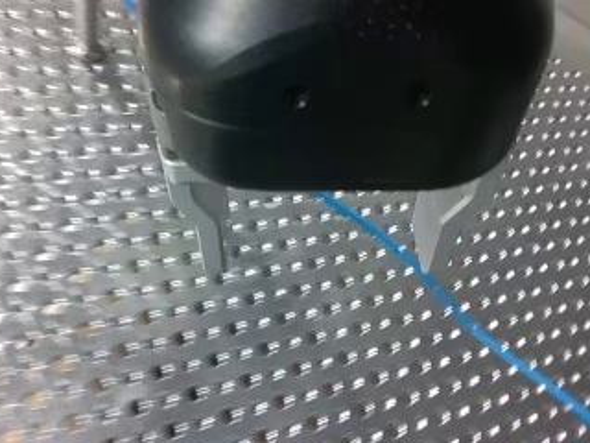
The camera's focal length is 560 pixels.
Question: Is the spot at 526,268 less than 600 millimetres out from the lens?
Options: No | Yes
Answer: Yes

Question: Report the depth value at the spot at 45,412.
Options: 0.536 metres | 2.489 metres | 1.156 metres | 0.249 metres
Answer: 0.249 metres

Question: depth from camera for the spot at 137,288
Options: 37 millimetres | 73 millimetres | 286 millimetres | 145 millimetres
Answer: 286 millimetres

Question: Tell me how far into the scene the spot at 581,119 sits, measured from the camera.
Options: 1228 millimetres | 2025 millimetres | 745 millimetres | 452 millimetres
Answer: 452 millimetres

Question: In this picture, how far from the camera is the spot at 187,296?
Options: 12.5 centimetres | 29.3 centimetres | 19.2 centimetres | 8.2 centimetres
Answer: 29.3 centimetres

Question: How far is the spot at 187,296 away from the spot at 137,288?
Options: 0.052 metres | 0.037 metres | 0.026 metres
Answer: 0.026 metres

